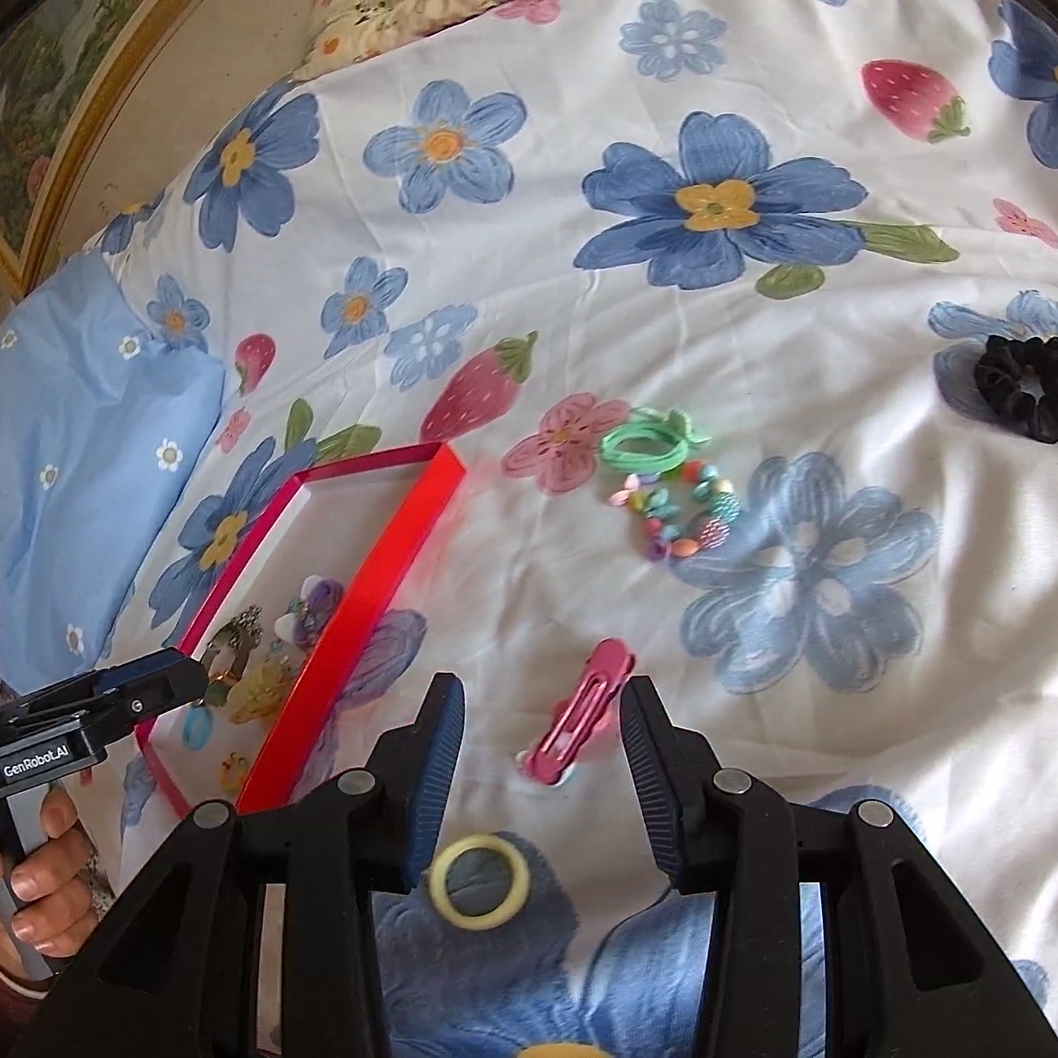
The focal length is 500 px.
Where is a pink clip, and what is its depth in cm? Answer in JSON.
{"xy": [608, 666], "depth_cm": 17.8}
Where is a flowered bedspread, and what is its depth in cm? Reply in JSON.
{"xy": [776, 222], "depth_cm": 32.2}
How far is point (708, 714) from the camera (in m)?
0.160
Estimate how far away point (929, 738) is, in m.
0.104
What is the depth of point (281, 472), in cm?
48.9
